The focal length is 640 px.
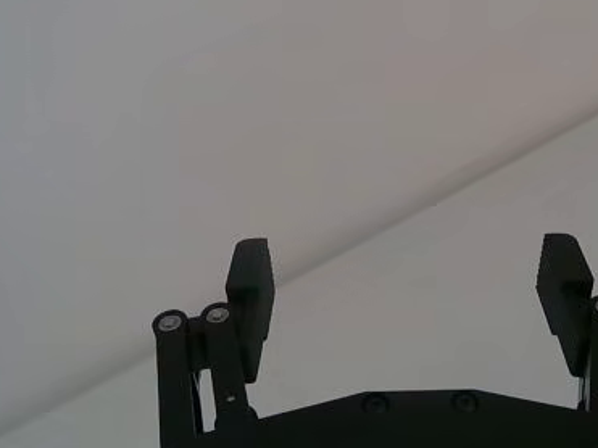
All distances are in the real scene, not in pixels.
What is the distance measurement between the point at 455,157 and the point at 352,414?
1.135 ft

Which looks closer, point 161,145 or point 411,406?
point 411,406

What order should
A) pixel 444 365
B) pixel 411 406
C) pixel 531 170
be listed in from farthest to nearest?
pixel 531 170 → pixel 444 365 → pixel 411 406

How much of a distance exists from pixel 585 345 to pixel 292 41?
0.258 metres

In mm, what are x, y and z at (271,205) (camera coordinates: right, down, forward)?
(-15, -11, 384)

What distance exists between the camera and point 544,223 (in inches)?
13.69

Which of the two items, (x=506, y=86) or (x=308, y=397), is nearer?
(x=308, y=397)

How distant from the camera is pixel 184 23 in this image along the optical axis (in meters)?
0.312

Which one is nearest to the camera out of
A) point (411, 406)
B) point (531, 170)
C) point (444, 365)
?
point (411, 406)

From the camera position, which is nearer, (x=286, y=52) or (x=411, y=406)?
(x=411, y=406)

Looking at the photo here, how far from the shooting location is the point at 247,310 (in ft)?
0.480

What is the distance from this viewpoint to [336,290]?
1.121 ft

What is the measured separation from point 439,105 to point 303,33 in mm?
112

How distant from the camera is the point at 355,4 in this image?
0.345m

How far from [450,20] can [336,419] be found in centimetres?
33.1

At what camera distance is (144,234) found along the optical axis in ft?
1.171

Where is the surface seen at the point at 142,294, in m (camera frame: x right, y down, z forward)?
(-0.086, 0.038, 0.370)

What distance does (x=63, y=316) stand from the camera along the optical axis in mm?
357

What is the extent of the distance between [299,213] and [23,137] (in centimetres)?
15.7

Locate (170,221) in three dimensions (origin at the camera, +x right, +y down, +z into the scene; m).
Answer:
(-0.069, -0.002, 0.360)

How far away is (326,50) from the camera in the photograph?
0.352 m

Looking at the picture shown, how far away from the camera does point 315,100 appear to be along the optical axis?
0.363 m

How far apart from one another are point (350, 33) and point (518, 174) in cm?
14.3
